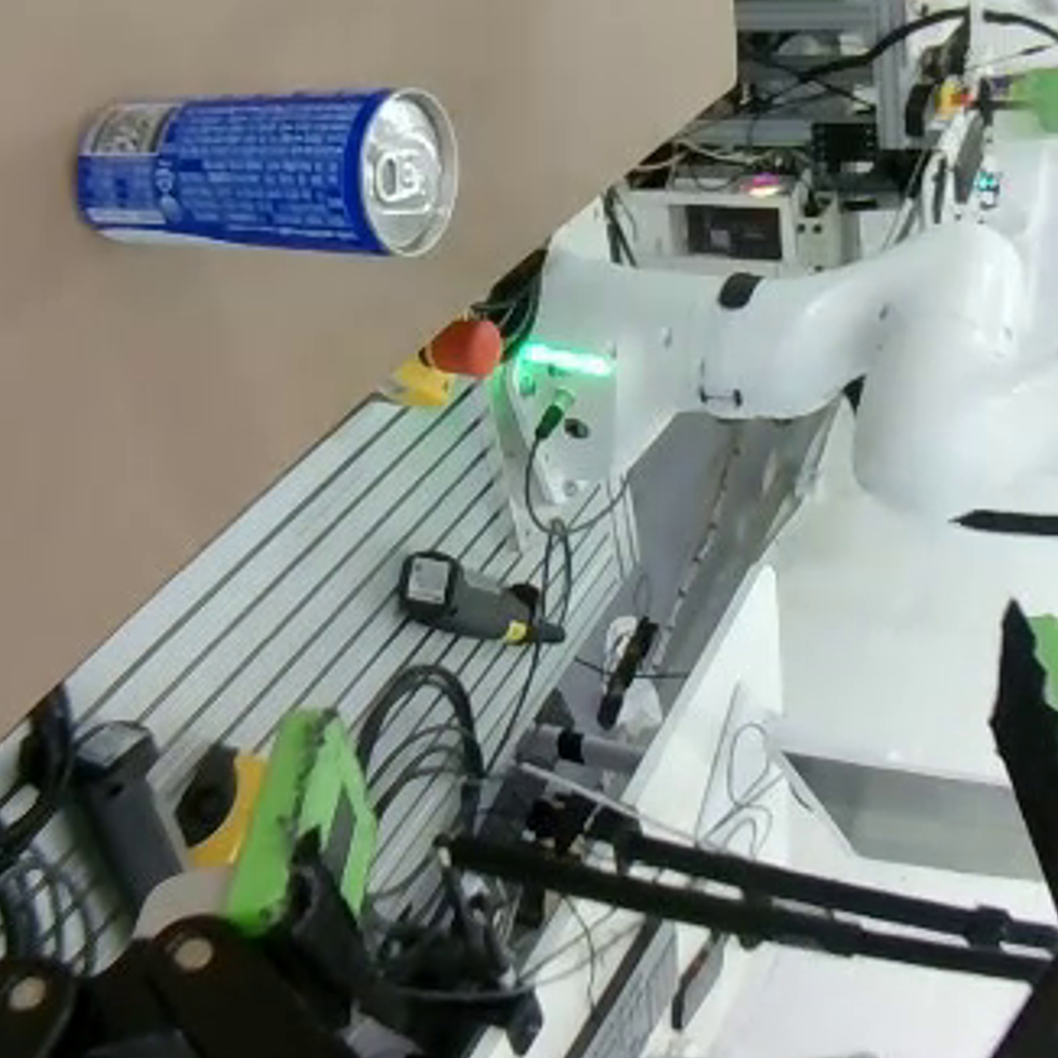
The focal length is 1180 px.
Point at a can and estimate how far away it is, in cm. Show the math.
Pixel: (283, 170)
Edge pixels: (266, 95), (266, 245)
Size in pixels = 245 − 95 = 150 px
True size ≈ 4.7 cm
Distance = focal length × true size / size in pixels = 1180 × 4.7 / 150 = 37.0 cm
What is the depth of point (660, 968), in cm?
114.3
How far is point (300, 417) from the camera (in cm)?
52.0
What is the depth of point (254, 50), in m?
0.463
